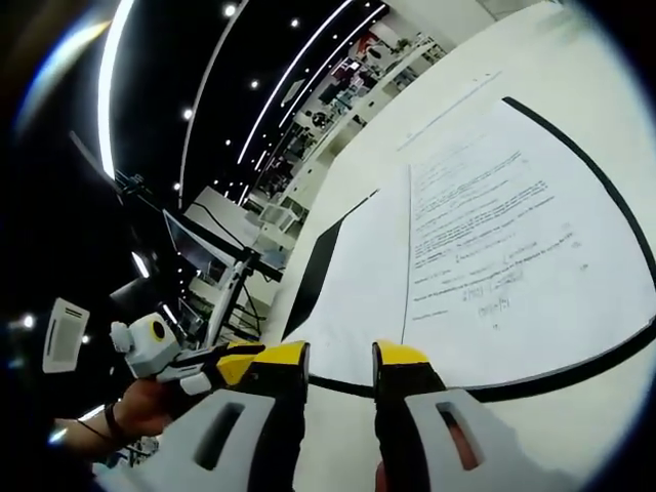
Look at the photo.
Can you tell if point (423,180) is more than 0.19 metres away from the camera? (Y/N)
Y
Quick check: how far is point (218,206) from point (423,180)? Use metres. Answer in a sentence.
It comes to 4.888 metres.
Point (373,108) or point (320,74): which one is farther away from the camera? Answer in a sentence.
Point (320,74) is the farther one.
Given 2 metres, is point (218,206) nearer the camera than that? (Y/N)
N
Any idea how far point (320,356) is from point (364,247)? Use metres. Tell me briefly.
About 0.154 metres apart.
